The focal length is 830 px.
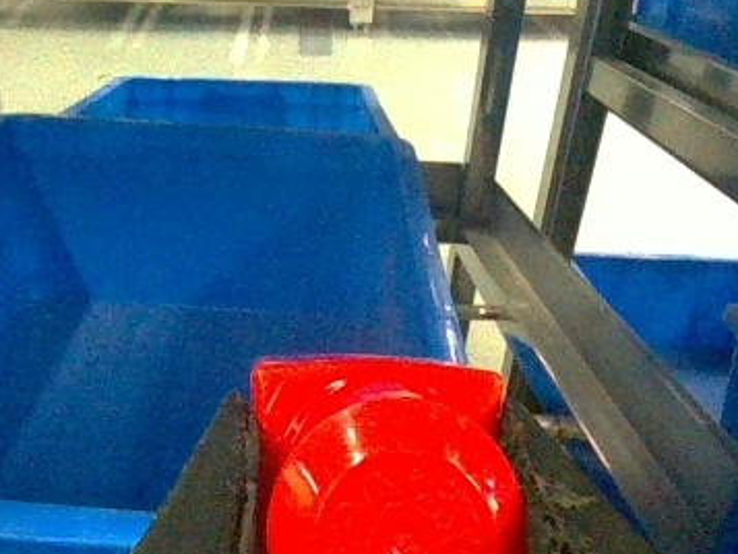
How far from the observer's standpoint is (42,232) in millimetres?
661

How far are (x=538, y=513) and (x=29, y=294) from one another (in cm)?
65.6

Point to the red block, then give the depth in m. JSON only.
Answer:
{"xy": [387, 528], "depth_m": 0.077}

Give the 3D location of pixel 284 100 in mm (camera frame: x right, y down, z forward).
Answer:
(-112, -228, 1060)

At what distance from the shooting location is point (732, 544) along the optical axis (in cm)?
45.0

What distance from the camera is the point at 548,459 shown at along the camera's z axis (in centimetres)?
8.7

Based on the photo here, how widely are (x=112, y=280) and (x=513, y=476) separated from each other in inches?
25.31

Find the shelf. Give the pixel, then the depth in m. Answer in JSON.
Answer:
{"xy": [532, 284], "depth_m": 0.925}

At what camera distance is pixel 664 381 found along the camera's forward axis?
623 mm

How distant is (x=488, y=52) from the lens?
1012 millimetres

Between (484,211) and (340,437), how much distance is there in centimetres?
101.3

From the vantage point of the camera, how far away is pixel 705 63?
0.836 meters

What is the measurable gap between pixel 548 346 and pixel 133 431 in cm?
41.7

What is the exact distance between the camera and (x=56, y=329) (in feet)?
2.120

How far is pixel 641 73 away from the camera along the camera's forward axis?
36.04 inches

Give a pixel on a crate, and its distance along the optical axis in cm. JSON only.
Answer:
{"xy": [36, 346], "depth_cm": 62.4}

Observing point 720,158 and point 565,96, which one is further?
point 565,96

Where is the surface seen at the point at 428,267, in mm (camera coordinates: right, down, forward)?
(30, -5, 444)

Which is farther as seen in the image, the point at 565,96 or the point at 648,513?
the point at 565,96

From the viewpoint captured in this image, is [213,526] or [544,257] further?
[544,257]
